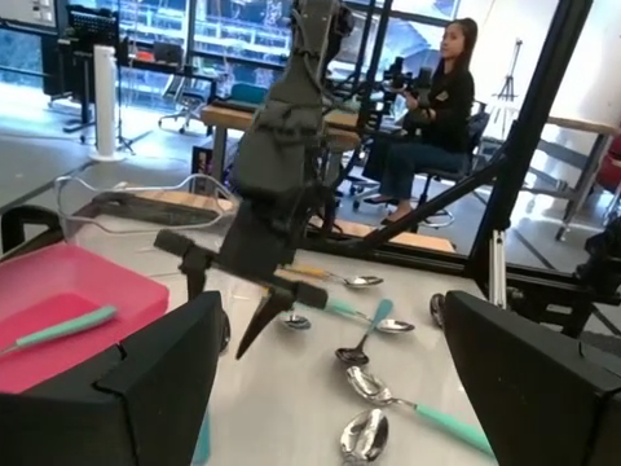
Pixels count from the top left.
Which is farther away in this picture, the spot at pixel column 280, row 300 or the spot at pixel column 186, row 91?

spot at pixel column 186, row 91

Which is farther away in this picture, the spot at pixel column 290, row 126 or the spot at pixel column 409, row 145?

spot at pixel column 409, row 145

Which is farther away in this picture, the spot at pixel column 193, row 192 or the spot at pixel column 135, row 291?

spot at pixel column 193, row 192

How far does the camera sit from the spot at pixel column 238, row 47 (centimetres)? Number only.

404.7

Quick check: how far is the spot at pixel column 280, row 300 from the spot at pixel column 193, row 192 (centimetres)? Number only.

52.9

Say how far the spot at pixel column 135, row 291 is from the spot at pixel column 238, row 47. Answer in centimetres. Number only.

404.9

